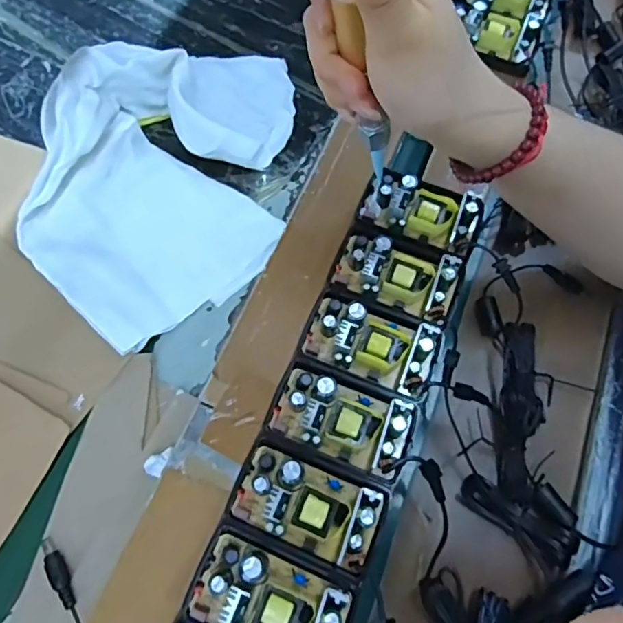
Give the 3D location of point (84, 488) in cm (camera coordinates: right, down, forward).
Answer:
(-14.5, 11.1, 36.0)

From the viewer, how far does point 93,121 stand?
0.41 meters

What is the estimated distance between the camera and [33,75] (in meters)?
0.47

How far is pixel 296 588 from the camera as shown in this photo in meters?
0.29

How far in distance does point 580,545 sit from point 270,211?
0.31 m

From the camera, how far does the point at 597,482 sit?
13.84 inches

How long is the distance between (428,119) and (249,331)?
172mm

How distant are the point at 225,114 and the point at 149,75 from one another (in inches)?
2.55

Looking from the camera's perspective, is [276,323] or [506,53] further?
[506,53]

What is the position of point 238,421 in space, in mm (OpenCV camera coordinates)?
(-44, 64, 331)

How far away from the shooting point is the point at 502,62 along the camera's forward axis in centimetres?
41.7

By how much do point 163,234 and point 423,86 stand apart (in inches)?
9.79

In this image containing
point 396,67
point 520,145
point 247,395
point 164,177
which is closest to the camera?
point 396,67

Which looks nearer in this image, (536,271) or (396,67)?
(396,67)

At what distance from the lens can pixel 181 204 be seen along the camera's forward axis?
416 millimetres

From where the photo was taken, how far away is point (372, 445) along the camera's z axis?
315 millimetres

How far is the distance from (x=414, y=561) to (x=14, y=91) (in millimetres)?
487

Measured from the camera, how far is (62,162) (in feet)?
1.31

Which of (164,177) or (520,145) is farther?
(164,177)

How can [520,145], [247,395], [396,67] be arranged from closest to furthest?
1. [396,67]
2. [520,145]
3. [247,395]

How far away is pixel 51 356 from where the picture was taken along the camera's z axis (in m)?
0.40

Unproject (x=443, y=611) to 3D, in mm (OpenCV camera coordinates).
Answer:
(76, 171, 326)

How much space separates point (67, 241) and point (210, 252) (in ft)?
0.34
